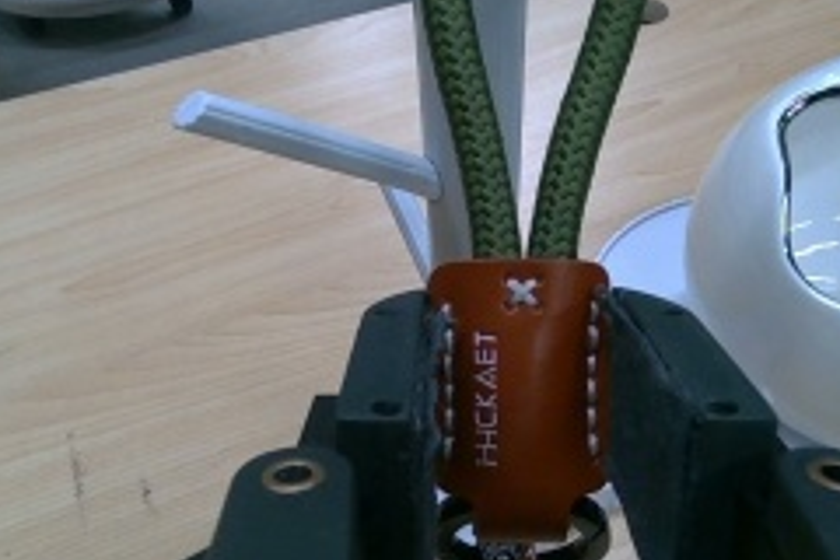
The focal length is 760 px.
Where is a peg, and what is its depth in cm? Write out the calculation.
Pixel: (306, 145)
Edge pixels: (179, 106), (439, 180)
Size in the image = √((439 − 179)² + (180 − 106)²) = 270 px
Physical size ≈ 4.6 cm
Distance from the camera = focal length × physical size / size in the image = 760 × 4.6 / 270 = 12.9 cm
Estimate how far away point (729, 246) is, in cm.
21.9
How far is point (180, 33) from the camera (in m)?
1.90
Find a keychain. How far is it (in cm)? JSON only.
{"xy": [516, 393], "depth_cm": 9.6}
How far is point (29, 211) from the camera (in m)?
0.37
